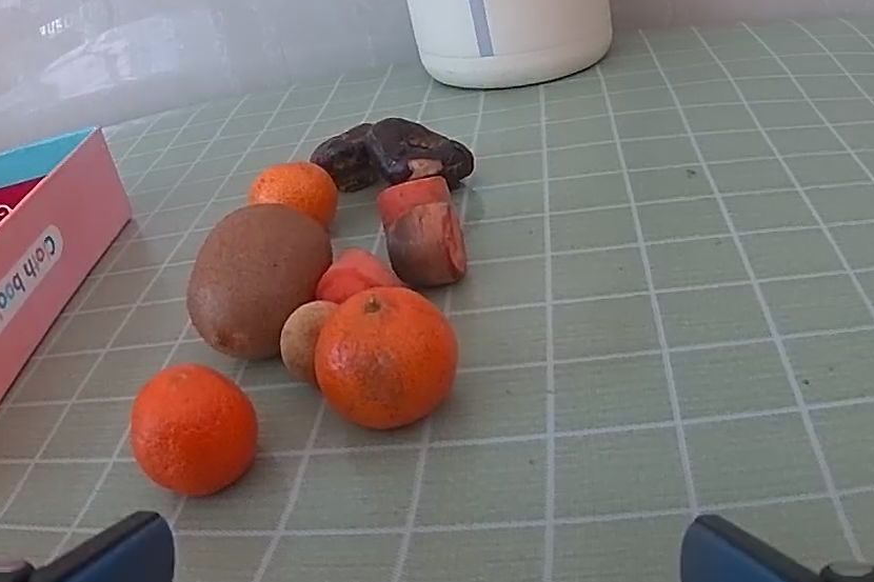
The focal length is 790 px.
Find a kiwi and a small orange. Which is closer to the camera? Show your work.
Kiwi: pixel (264, 260), depth: about 26.0 cm
Small orange: pixel (194, 421), depth: about 21.1 cm
Compare the depths: 21.1 < 26.0
Closer to the camera: small orange
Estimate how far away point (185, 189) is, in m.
0.440
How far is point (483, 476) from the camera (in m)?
0.210
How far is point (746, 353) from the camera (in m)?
0.228
